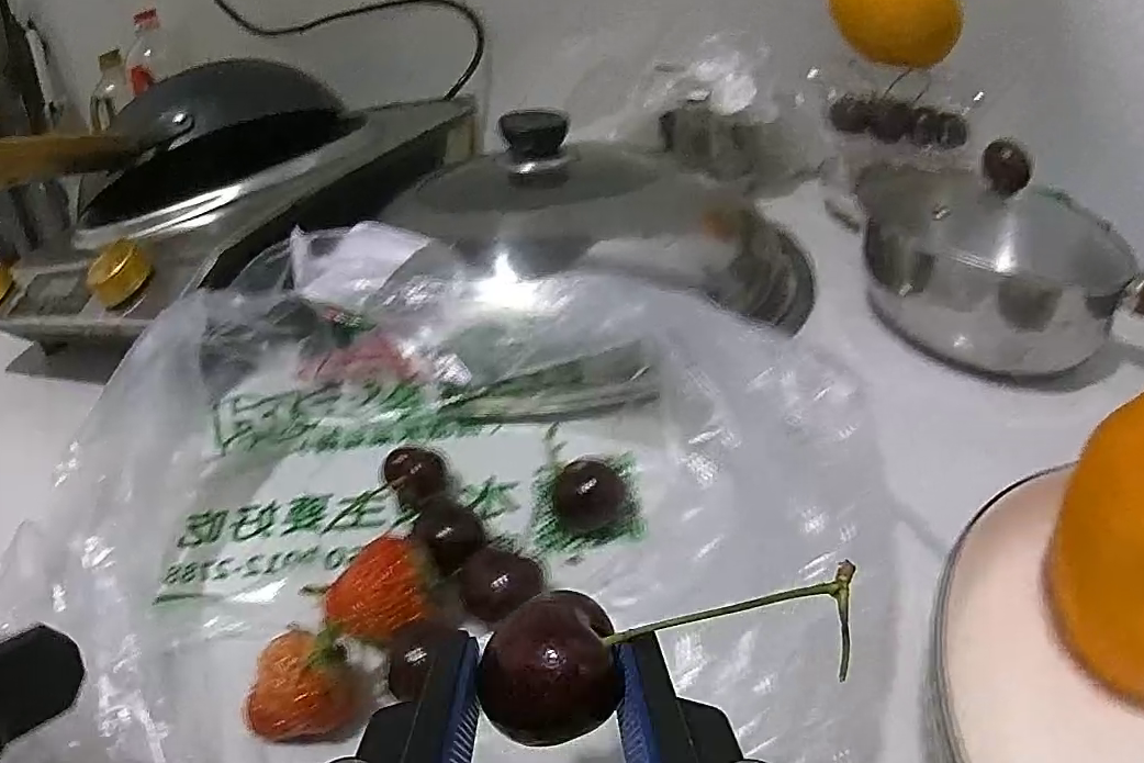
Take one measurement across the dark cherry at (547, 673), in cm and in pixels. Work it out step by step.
Physical span ≈ 2.6 cm
Edges: (533, 598), (560, 744)
Span in pixels = √((560 - 533)² + (744 - 598)²) = 148 px
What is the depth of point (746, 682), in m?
0.162
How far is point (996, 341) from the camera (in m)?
0.268
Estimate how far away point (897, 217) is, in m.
0.294
